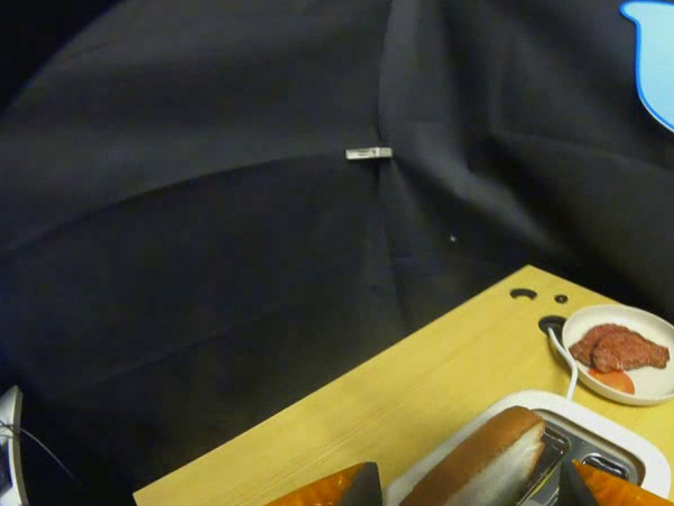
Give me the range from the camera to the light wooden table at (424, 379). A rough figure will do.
Depth: 0.43 meters.
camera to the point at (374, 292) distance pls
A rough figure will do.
Approximately 0.96 meters.
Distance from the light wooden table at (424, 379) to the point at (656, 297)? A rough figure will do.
About 0.47 meters apart.
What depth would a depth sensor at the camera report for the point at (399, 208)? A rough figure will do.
Somewhere near 0.90 meters.
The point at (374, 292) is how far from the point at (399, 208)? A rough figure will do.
It comes to 0.26 meters.
